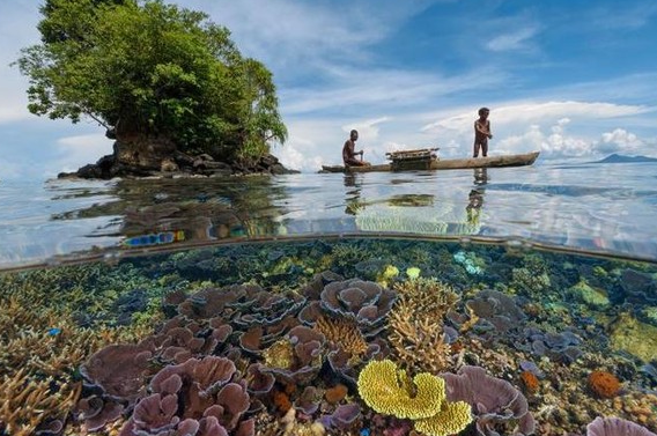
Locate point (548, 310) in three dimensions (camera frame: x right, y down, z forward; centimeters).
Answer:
(496, 208, 727)

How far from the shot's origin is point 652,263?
7023mm

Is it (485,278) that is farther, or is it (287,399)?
(485,278)

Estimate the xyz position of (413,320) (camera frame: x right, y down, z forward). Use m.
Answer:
(1.46, 1.75, 5.62)

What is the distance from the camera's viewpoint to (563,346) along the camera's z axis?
559 centimetres

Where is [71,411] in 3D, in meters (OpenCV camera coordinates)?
(-3.24, 2.44, 4.37)

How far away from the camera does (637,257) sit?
6.82 m

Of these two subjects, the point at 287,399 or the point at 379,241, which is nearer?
the point at 287,399

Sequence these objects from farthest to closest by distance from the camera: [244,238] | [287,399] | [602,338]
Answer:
[244,238] > [602,338] > [287,399]

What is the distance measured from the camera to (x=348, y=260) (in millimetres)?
8792

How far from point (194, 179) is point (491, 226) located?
64.0ft

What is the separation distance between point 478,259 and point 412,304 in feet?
16.3

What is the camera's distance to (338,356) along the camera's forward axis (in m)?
4.67

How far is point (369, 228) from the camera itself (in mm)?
8424

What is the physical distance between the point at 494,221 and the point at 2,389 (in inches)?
336

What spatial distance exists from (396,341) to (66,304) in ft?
27.1

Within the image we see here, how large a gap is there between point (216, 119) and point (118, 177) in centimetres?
919

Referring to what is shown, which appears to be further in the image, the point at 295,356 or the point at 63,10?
the point at 63,10

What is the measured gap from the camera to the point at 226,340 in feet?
17.6

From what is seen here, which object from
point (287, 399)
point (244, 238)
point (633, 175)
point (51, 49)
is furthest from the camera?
point (51, 49)

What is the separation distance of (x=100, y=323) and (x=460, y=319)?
7411 millimetres

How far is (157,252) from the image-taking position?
903cm

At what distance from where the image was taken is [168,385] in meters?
3.93
